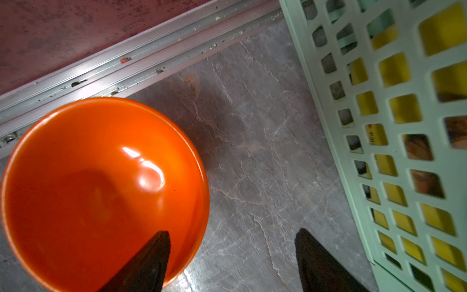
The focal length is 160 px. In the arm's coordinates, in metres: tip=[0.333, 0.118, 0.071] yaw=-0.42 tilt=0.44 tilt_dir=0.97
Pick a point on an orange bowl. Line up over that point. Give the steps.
Orange bowl: at (104, 180)
Spot straight below the gripper: (226, 199)
Offset right in the image ≈ -0.101 m
Offset up in the image ≈ 0.022 m
Image right, in the arm's axes = (cos(yaw), sin(yaw)) = (cos(-0.42), sin(-0.42)) = (0.913, -0.408)
Image up, in the arm's axes = (-sin(yaw), cos(yaw)) = (0.408, 0.913)
Move = offset right × image right + offset up × image up = -0.101 × (0.913, -0.408) + 0.022 × (0.408, 0.913) = (-0.083, 0.061) m
New position = tip + move = (0.333, 0.118) + (-0.083, 0.061) = (0.250, 0.179) m
Length of the move = √((-0.083)² + 0.061²) = 0.103 m
Already lined up (within 0.02 m)? 0.103 ≥ 0.02, so no
